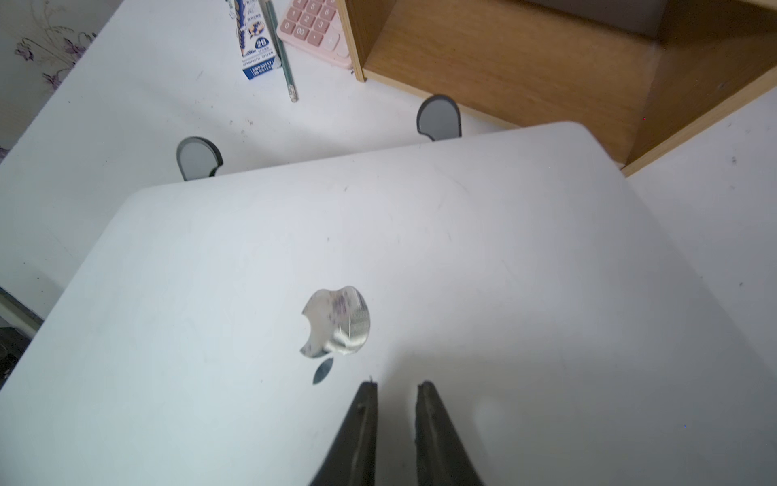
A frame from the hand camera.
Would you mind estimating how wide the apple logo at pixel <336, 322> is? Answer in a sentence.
My estimate is 0.028 meters.
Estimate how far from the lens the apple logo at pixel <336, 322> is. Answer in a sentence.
The depth is 0.123 meters.
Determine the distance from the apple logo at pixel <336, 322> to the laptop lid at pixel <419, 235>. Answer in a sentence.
I get 0.055 meters.
